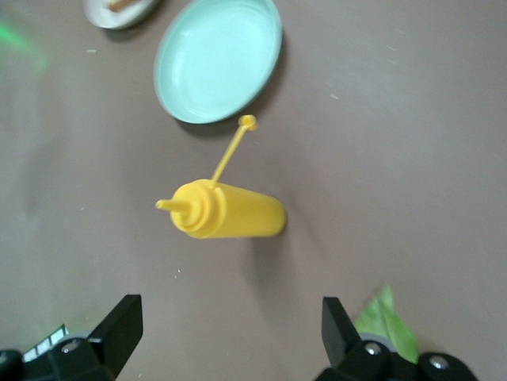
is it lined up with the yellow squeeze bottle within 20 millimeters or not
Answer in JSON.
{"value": false}
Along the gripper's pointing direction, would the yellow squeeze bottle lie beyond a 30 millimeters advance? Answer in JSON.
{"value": true}
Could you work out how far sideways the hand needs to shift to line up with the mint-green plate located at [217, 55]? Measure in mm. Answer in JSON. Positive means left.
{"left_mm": 41}
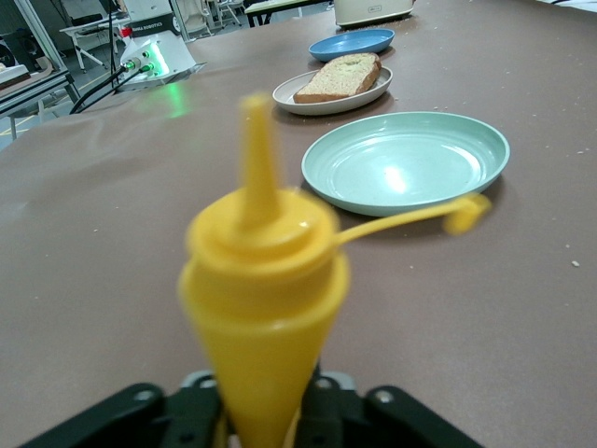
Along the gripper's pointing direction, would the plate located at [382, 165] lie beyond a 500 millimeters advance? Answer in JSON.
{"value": false}
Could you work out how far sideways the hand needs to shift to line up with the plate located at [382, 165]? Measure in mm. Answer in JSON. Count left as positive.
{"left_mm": -101}
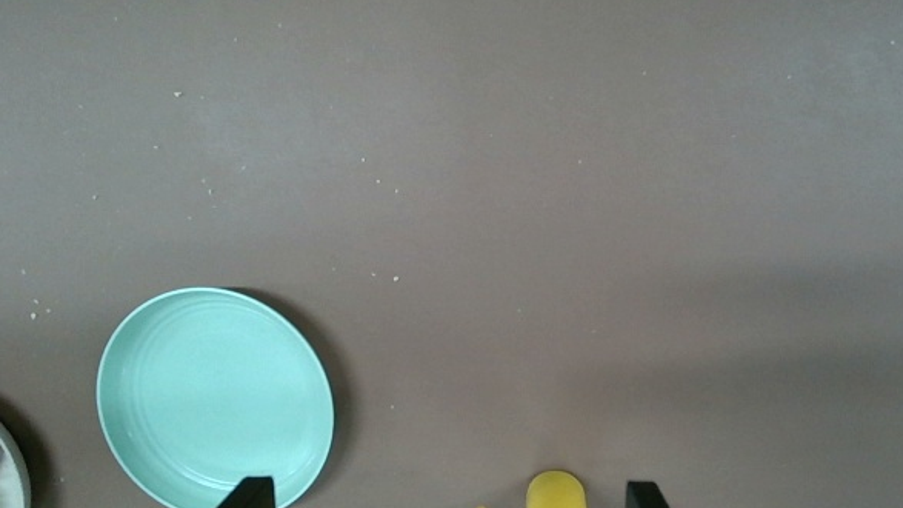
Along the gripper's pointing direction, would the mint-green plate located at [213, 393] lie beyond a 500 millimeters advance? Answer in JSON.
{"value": false}
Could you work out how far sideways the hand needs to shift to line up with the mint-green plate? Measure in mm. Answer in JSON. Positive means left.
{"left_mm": 224}
